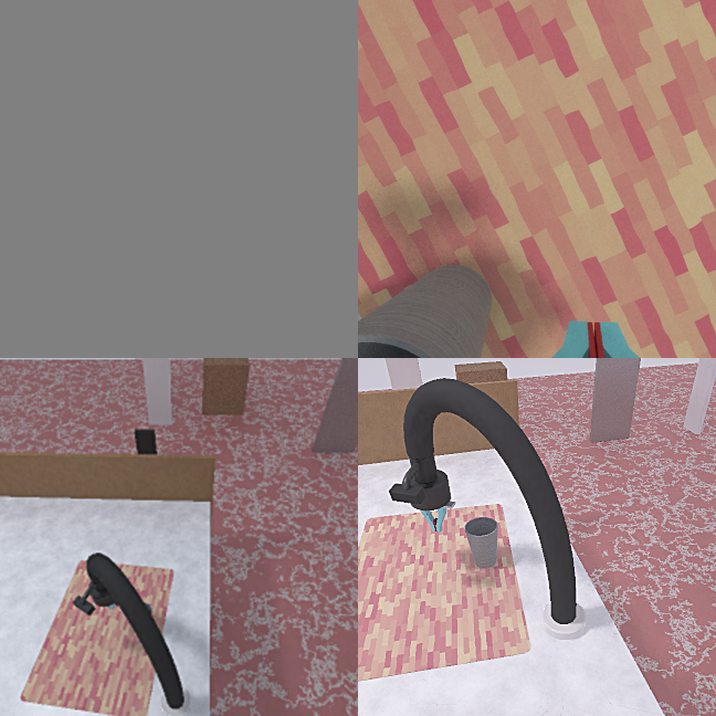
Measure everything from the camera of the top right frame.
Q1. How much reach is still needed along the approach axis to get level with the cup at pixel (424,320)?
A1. I'd say 1.8 centimeters.

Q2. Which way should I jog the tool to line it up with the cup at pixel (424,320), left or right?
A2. Left, as far as I can tell.

